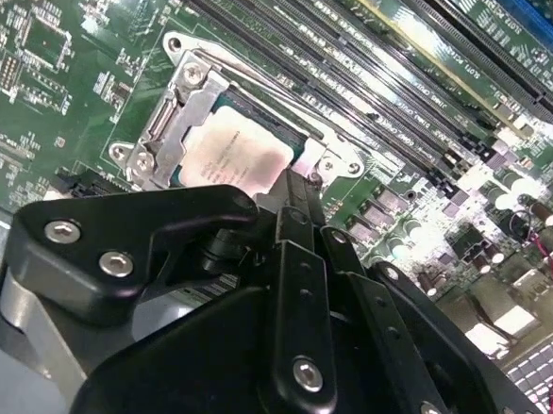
The distance from the camera to point column 444, row 14 is 0.141 meters.
Measured from the camera, point column 48, row 266 is 0.066 meters away.
The distance between the camera and point column 466, row 328 comes out to 0.186 meters.
Between point column 466, row 261 and point column 182, row 193, the object deeper in the scene is point column 466, row 261.
